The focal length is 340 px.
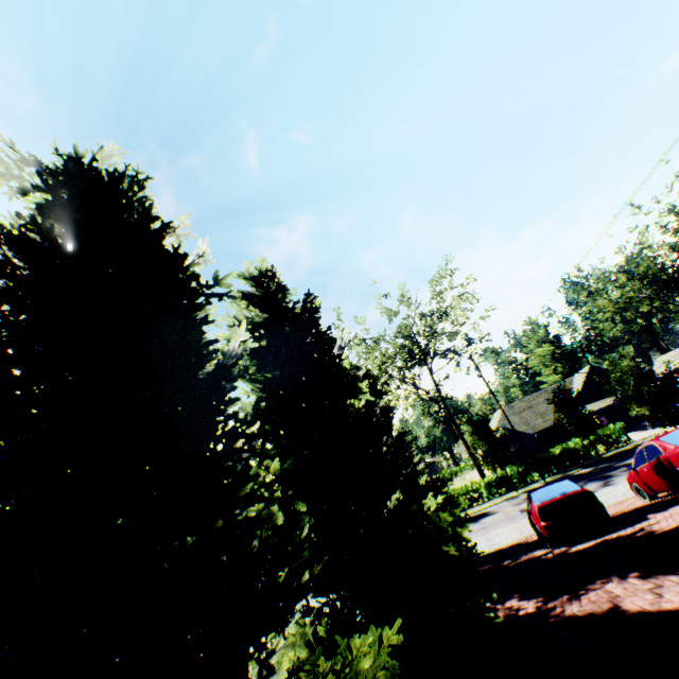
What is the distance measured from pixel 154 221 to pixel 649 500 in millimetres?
16393

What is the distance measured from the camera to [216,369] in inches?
152

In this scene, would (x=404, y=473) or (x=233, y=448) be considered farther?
(x=404, y=473)

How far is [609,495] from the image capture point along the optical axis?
17219 millimetres

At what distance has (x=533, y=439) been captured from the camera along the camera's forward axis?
40.2 meters

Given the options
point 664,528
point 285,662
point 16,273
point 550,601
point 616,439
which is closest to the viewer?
point 16,273

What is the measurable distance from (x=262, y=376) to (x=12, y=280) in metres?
5.50

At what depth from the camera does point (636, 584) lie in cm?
578

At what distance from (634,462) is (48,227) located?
16.3 metres

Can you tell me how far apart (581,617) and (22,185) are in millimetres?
10000

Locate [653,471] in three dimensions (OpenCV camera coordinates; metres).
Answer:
(9.87, 4.16, 10.69)

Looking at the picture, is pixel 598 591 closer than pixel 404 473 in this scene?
Yes

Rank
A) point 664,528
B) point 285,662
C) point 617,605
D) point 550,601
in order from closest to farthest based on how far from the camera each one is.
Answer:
point 285,662 < point 617,605 < point 550,601 < point 664,528

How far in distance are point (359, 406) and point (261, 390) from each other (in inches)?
103

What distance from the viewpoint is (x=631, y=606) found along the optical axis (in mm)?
5262

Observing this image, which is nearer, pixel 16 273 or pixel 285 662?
pixel 16 273

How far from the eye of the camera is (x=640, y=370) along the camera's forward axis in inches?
770

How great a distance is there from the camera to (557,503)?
396 inches

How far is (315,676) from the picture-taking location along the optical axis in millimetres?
3490

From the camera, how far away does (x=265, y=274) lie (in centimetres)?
1033

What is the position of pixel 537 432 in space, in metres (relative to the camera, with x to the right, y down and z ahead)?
(23.24, 10.90, 39.88)

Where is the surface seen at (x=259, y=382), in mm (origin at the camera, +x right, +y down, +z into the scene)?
(-2081, 1116, 8820)

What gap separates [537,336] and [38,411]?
85785mm
